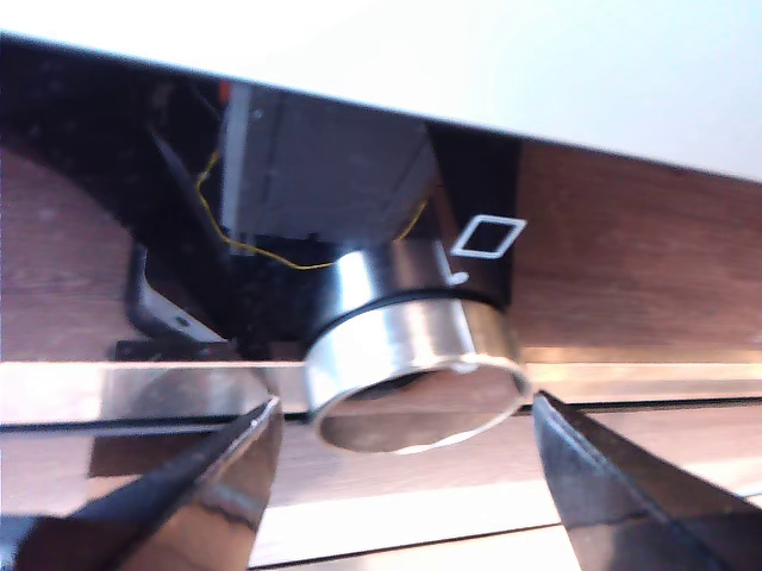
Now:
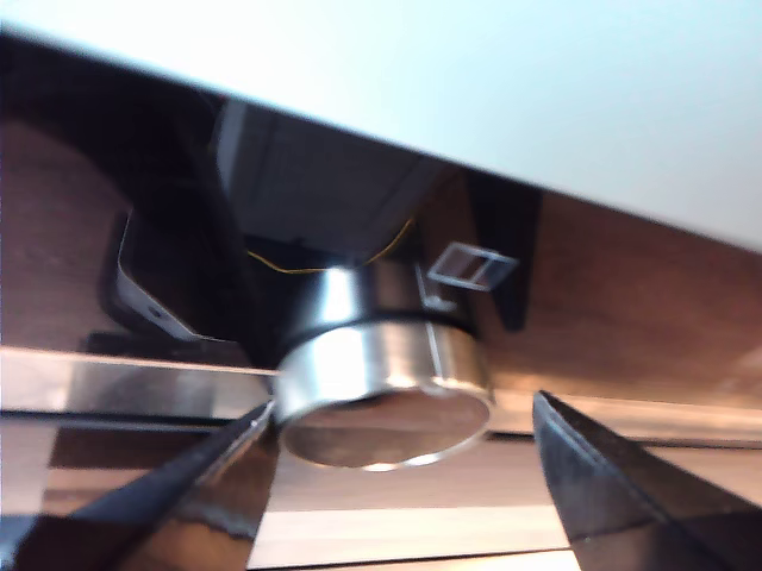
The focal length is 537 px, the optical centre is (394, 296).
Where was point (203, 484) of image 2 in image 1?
on the gripper
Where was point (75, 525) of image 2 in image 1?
on the gripper
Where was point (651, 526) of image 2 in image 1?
on the gripper
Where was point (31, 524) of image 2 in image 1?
on the gripper
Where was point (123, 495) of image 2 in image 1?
on the gripper
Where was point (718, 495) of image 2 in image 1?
on the gripper
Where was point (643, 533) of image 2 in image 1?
on the gripper
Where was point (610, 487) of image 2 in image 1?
on the gripper
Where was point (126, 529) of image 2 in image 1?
on the gripper
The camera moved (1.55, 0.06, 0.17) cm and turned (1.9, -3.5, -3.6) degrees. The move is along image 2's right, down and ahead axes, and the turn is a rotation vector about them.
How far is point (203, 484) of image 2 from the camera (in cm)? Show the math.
In image 1: it moves with the camera, so can't triangulate
Estimated depth ≈ 9.1 cm
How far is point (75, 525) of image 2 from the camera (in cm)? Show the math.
In image 1: it moves with the camera, so can't triangulate
Estimated depth ≈ 6.2 cm
